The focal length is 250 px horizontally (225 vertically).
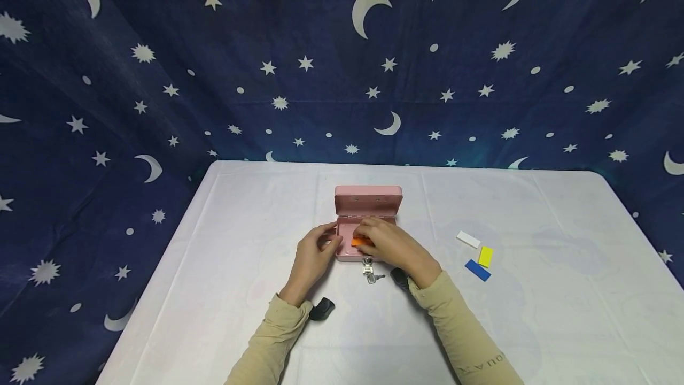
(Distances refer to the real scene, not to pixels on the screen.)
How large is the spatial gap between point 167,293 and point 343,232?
366 millimetres

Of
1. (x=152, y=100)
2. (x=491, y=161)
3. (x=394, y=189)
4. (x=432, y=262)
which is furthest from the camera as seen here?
(x=491, y=161)

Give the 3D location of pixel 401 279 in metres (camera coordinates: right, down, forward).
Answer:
(0.108, 0.169, 0.437)

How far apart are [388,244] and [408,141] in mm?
313

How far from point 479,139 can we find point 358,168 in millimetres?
297

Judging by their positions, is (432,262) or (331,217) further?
(331,217)

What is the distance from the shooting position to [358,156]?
2.111 feet

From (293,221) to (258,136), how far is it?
24.5cm

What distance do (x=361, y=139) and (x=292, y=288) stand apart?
0.391 meters

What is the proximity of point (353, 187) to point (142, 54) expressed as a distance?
0.456 metres

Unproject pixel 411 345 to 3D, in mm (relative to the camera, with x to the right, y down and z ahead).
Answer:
(119, 282, 415)

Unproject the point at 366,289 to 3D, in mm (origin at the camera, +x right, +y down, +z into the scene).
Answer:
(49, 204, 473)

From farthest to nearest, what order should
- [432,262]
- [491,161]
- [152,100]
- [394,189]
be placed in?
[491,161]
[152,100]
[394,189]
[432,262]

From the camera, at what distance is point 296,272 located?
1.415 ft

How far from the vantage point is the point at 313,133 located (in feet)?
1.955

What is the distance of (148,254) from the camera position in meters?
0.501

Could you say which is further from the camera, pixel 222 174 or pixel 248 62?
pixel 222 174

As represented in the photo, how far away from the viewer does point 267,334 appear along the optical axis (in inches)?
14.58

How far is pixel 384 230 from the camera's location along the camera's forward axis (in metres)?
0.431

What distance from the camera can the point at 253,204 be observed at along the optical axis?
596mm

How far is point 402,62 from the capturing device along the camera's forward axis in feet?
1.477

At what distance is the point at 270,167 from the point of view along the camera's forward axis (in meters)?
0.666

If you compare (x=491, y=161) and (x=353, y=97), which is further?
(x=491, y=161)
